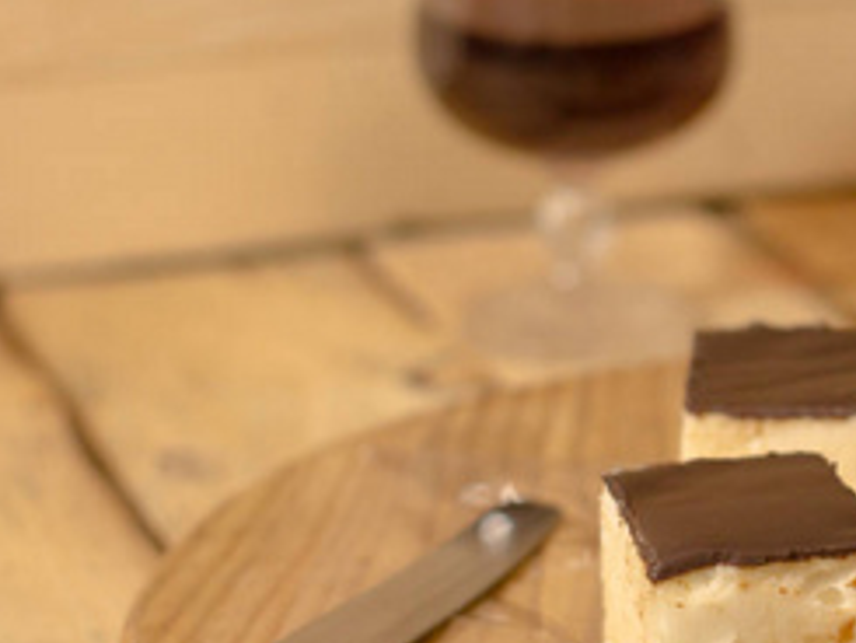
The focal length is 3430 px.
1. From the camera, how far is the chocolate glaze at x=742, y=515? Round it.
63 centimetres
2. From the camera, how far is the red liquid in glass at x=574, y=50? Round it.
80 centimetres
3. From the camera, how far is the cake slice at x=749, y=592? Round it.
63 centimetres
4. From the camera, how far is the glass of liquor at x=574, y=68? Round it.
80 centimetres
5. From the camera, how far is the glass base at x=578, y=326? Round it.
85 centimetres
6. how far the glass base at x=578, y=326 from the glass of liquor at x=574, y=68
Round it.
8 centimetres
